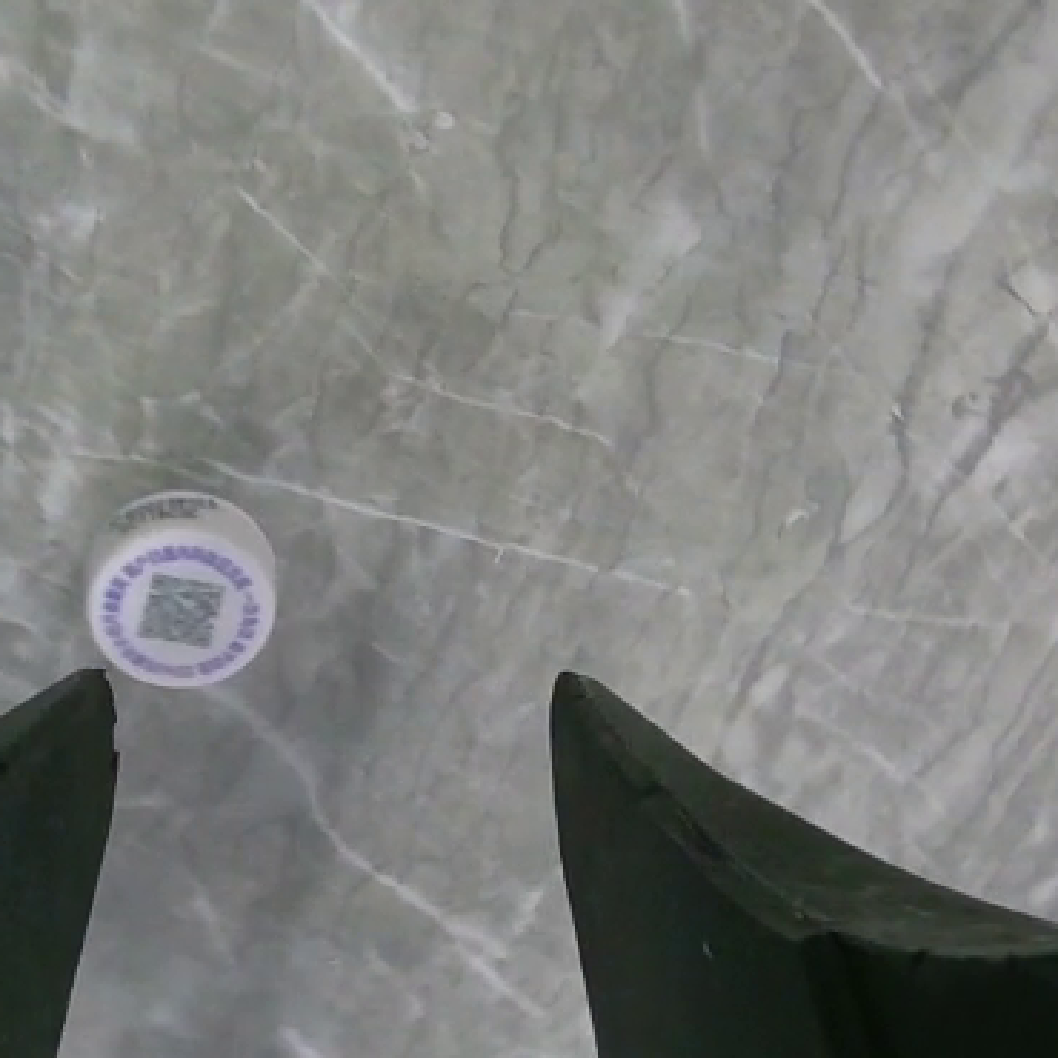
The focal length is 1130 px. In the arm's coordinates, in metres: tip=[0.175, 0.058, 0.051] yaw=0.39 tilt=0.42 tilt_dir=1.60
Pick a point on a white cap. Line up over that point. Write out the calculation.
White cap: pixel (184, 567)
Spot straight below the gripper: (298, 552)
Gap right in the picture ≈ -0.018 m
Gap up in the picture ≈ 0.004 m
Picture right, in the arm's axes = (cos(yaw), sin(yaw)) = (cos(0.39), sin(0.39)) = (0.925, 0.380)
Picture up, in the arm's axes = (-sin(yaw), cos(yaw)) = (-0.380, 0.925)
Move = gap right × picture right + gap up × picture up = -0.018 × (0.925, 0.380) + 0.004 × (-0.380, 0.925) = (-0.018, -0.003) m
Goal = tip + move = (0.175, 0.058) + (-0.018, -0.003) = (0.157, 0.055) m
Length of the move = √((-0.018)² + (-0.003)²) = 0.018 m
Lined up before moving (within 0.02 m)? 0.018 < 0.02, so yes
